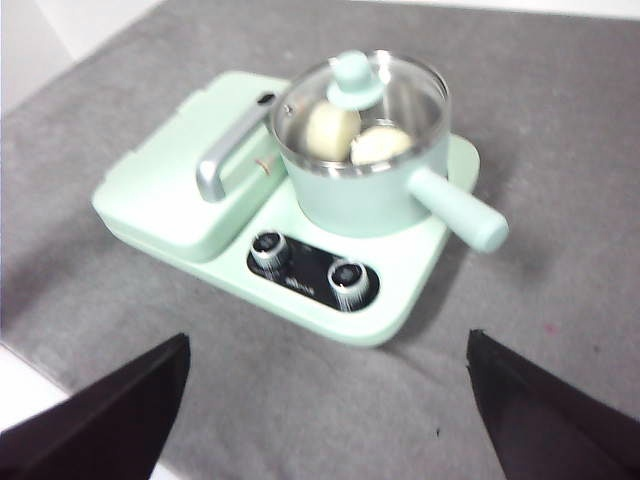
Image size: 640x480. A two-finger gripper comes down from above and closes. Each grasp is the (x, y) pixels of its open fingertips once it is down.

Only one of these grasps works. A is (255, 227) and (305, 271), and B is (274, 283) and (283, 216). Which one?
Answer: A

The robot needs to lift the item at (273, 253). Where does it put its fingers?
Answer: [[243, 244], [301, 264]]

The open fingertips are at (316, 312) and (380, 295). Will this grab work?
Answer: No

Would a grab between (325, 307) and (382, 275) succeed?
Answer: Yes

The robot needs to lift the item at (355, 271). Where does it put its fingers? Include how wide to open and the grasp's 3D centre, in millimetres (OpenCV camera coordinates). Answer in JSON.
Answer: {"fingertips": [[319, 292], [382, 277]], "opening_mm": 55, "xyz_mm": [19, 40, 381]}

